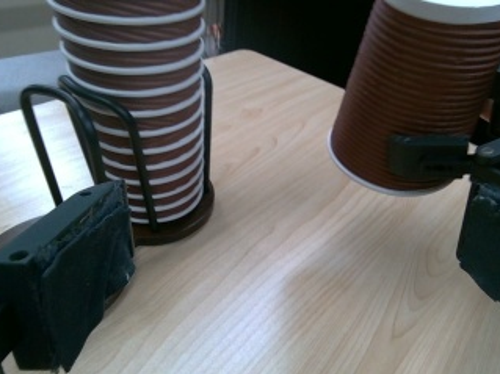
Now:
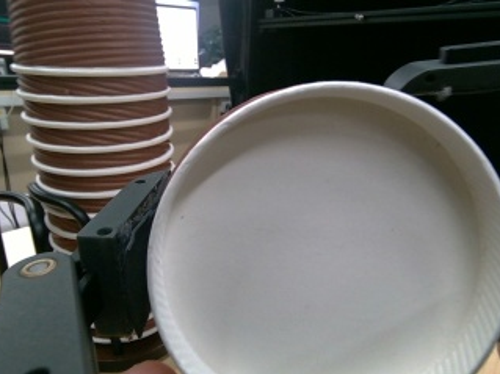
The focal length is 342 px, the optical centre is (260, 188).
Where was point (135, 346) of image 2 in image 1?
[172, 224]
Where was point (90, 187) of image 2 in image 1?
[130, 85]
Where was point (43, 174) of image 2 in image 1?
[76, 68]
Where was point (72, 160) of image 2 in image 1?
[112, 57]
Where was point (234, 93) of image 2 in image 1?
out of view
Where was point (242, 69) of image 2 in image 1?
out of view
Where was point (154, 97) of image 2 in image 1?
out of view
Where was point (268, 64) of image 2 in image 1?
out of view
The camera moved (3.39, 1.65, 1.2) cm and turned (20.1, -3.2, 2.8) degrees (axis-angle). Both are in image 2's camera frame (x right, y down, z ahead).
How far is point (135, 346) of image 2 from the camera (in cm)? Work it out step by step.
Match in image 1: (172, 224)
Lens distortion: small
Corrected for the turn = (172, 224) rotated by (-20.1, 3.2, -2.8) degrees = (189, 359)
Parallax in x = 189 - 135 = 54 px
Pixels from centre = 189 - 260 = -71 px
Depth = (focal length · move right - pixels from centre · move ahead) / parallax = (342 · 3.39 - (-71) · 1.2) / 54 = (1159.38 - (-85.2)) / 54 = 1244.58 / 54 = 23.0 cm
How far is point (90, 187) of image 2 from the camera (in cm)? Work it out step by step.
Match in image 1: (130, 85)
Lens distortion: small
Corrected for the turn = (130, 85) rotated by (-20.1, 3.2, -2.8) degrees = (154, 214)
Parallax in x = 154 - 90 = 64 px
Pixels from centre = 154 - 260 = -106 px
Depth = (focal length · move right - pixels from centre · move ahead) / parallax = (342 · 3.39 - (-106) · 1.2) / 64 = (1159.38 - (-127.2)) / 64 = 1286.58 / 64 = 20.1 cm
